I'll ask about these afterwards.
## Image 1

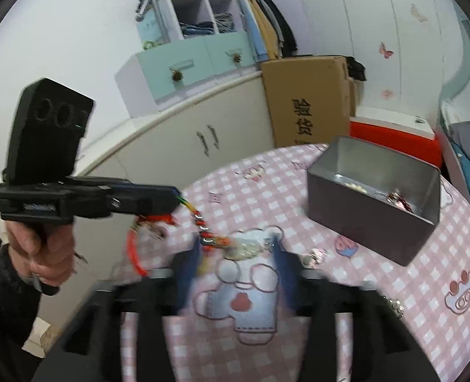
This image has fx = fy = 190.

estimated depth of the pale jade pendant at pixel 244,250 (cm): 20.7
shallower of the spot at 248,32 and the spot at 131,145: spot at 131,145
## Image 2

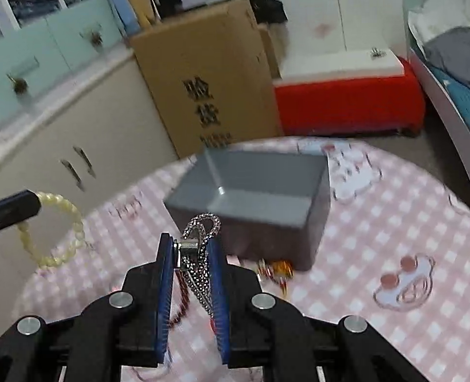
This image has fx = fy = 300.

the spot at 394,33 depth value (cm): 132.5
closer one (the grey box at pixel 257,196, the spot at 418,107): grey box at pixel 257,196
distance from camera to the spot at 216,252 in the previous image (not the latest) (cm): 21.4
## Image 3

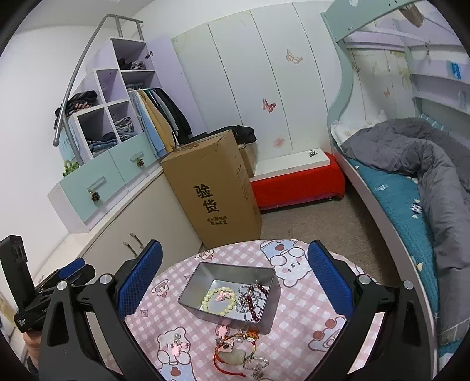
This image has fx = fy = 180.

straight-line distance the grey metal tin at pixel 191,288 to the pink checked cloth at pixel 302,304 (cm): 19.1
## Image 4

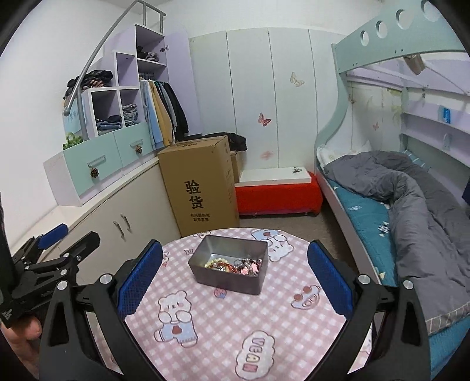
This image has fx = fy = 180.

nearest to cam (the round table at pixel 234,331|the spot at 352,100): round table at pixel 234,331
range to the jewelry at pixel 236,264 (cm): 38.6
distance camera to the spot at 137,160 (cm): 108.8
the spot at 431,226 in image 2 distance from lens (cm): 25.9
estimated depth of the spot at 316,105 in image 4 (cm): 143.3
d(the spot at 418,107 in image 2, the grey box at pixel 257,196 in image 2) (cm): 132.0
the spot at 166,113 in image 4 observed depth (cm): 126.5
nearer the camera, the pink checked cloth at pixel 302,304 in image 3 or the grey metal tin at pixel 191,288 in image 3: pink checked cloth
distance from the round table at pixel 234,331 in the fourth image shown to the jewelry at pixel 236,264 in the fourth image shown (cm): 16.0
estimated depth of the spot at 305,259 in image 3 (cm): 30.7
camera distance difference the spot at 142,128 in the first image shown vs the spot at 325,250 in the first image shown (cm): 42.2
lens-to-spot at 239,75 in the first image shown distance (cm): 97.8
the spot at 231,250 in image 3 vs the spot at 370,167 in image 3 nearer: spot at 231,250 in image 3
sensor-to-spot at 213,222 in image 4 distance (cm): 132.7
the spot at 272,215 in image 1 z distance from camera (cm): 23.6
